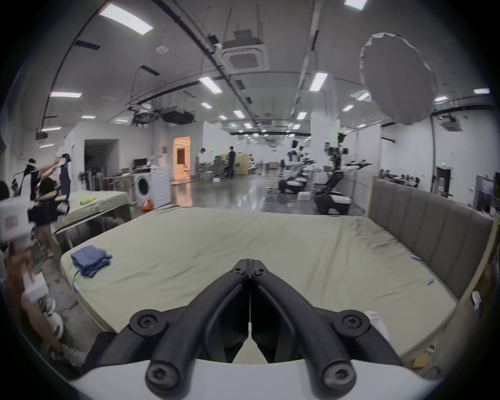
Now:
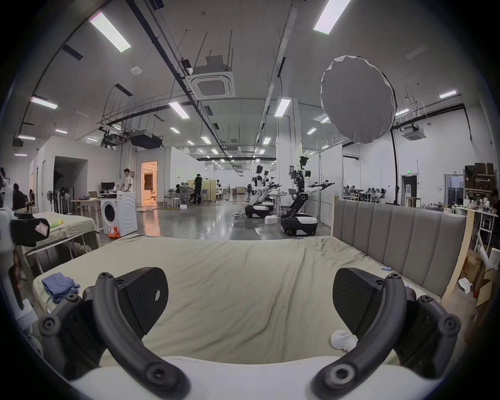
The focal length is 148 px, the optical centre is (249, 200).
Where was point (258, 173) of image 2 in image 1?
[293, 147]
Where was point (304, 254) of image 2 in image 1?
[340, 232]
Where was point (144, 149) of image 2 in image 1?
[176, 125]
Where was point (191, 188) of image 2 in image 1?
[224, 162]
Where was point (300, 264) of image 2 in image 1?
[336, 241]
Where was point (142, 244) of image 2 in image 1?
[176, 214]
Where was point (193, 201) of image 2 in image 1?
[226, 175]
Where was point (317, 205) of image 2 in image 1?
[352, 185]
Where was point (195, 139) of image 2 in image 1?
[228, 113]
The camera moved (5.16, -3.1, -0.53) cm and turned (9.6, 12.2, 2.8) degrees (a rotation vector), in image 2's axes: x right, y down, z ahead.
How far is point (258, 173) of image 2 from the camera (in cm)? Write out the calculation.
Same point in image 1: (293, 147)
Lens distortion: small
With the camera's turn undone = (293, 147) rotated by (-9.6, -12.2, -2.8) degrees = (257, 174)
Shift in x = 257 - 258 = -1 px, too small to triangulate
Depth: about 443.2 cm
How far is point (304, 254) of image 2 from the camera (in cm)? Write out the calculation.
Same point in image 1: (340, 232)
Lens distortion: too large to triangulate
Depth: about 89.2 cm
